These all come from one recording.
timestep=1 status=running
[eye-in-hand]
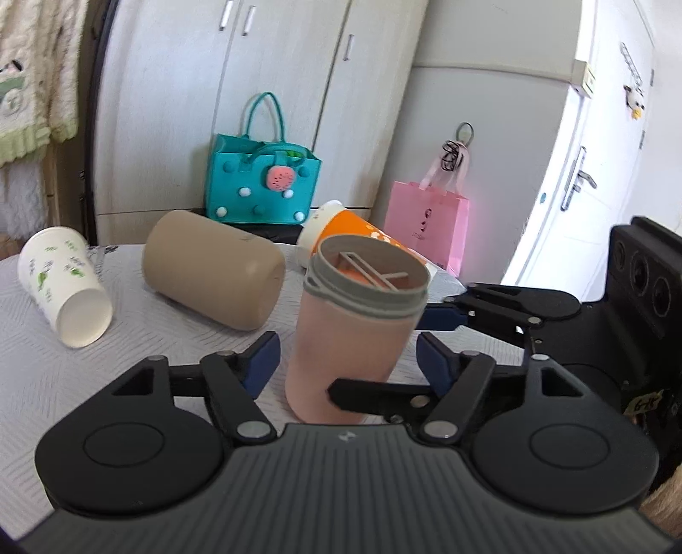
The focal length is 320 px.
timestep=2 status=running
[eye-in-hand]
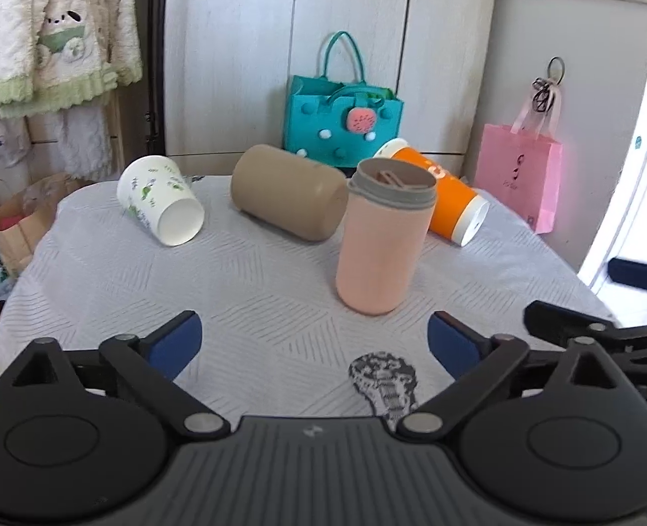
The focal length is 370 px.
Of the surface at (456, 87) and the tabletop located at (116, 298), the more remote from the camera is the surface at (456, 87).
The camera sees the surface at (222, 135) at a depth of 39 inches.
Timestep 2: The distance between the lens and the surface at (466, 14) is 38 inches.
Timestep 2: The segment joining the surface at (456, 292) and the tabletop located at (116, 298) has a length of 12 inches.
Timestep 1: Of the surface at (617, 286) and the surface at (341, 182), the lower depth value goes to the surface at (617, 286).
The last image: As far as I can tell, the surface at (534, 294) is 13 inches from the camera.
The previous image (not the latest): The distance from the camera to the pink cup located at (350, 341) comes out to 6 inches.
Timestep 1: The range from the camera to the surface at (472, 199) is 36 inches.
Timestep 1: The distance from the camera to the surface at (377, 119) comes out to 44 inches.
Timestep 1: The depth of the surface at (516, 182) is 31 inches.
